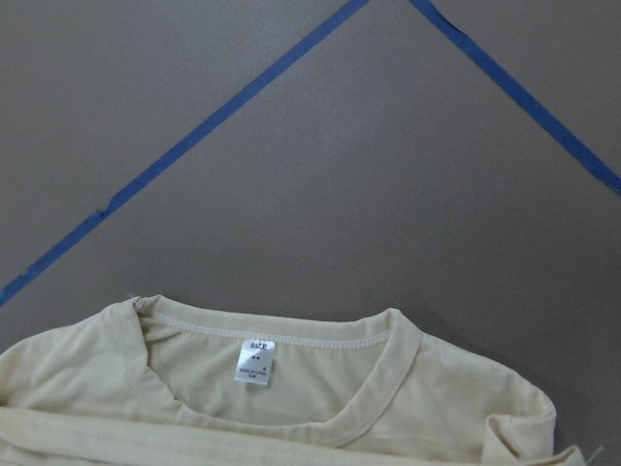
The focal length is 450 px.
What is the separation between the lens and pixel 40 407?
0.968 feet

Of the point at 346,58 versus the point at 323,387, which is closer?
the point at 323,387

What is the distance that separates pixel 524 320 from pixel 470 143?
112mm

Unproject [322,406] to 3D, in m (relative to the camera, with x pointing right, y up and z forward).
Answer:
(0.007, -0.104, 0.267)

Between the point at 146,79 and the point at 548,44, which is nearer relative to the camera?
the point at 548,44

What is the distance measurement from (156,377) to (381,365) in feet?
0.474

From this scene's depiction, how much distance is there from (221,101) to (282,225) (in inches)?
4.10

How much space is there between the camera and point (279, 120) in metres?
0.311

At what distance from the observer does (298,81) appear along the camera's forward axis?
315 millimetres

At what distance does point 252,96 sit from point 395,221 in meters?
0.135

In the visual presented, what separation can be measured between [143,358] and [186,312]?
0.040 metres

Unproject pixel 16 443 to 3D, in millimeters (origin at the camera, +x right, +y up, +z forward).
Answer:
(-186, -134, 282)

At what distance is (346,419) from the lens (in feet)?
0.861

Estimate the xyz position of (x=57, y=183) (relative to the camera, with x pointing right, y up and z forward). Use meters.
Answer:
(-0.188, 0.035, 0.332)

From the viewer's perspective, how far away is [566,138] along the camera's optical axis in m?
0.271

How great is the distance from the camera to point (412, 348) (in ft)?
0.842

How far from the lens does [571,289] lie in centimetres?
25.5

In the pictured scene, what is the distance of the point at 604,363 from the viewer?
0.245 metres

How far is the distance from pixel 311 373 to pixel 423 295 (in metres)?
0.082

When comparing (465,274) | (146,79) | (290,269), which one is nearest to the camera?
(465,274)

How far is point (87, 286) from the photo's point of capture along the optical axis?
0.310 meters

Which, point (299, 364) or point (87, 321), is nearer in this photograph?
point (299, 364)

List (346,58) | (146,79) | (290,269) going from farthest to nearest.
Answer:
(146,79)
(346,58)
(290,269)
